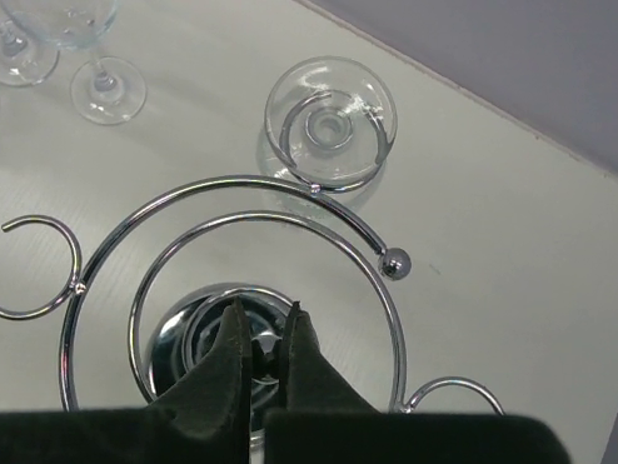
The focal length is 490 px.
> Compute the depth of the spot at pixel x=583, y=74 in camera coordinates.
~17.4 in.
> Compute the depth of the spot at pixel x=213, y=154 in camera coordinates.
~18.4 in.
> Compute the depth of the spot at pixel x=224, y=203 in camera coordinates.
~18.0 in.
> Compute the depth of the spot at pixel x=566, y=43 in camera coordinates.
~16.6 in.
> Compute the depth of the spot at pixel x=527, y=262 in camera coordinates.
~19.3 in.
> Compute the depth of the spot at pixel x=349, y=31 in camera coordinates.
~20.5 in.
> Checking: how far is the spot at pixel x=269, y=145 from my camera right now?
~18.8 in.
> What distance is there between the spot at pixel x=566, y=43 and the spot at pixel x=527, y=262?
~7.9 in.
